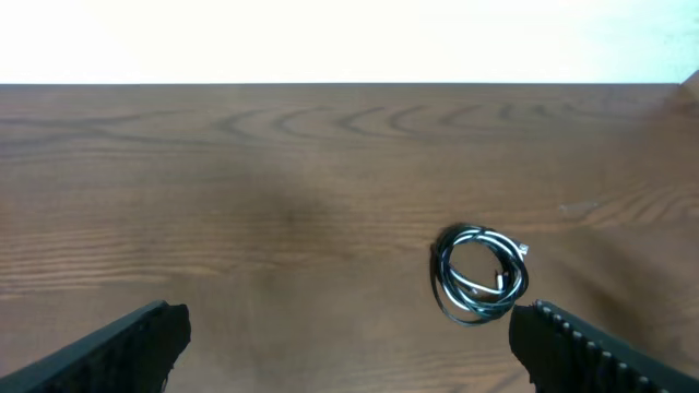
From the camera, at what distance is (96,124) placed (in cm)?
54.0

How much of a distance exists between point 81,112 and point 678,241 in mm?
1014

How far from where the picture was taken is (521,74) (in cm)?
74.9

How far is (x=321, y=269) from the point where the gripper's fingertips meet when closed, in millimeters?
393

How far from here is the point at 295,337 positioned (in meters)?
0.431

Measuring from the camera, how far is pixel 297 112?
61.8 centimetres

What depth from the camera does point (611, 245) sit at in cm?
58.3

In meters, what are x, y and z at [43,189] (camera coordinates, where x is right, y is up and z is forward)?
(-0.417, 0.010, 0.473)

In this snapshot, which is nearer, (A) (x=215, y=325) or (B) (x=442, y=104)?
(A) (x=215, y=325)

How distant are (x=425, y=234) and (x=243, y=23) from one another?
0.425 m

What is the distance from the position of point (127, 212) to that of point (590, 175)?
2.543 feet

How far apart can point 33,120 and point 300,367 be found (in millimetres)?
533

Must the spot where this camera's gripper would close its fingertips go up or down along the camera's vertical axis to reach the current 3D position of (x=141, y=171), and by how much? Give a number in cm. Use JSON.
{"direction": "up", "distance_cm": 7.0}

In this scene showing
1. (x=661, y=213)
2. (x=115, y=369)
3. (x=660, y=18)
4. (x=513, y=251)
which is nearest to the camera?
(x=115, y=369)

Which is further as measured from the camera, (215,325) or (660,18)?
(660,18)

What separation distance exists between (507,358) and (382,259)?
206 mm

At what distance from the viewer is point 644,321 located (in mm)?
521

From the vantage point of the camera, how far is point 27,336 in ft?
1.266

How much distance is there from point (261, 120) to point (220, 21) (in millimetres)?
158

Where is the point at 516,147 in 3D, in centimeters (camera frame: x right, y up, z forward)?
(30.7, 9.2, 66.3)

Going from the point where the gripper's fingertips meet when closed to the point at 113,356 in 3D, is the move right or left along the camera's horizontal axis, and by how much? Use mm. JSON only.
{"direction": "left", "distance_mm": 45}

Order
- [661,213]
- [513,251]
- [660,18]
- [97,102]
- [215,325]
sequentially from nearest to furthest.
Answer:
1. [215,325]
2. [513,251]
3. [97,102]
4. [661,213]
5. [660,18]

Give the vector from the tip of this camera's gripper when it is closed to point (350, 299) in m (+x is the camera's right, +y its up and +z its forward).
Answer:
(-0.002, -0.101, 0.370)

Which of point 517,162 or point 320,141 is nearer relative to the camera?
point 320,141

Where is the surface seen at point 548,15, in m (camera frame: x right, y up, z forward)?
(0.355, 0.327, 0.635)

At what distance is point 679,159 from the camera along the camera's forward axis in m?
0.726

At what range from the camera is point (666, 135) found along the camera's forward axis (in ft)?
2.492
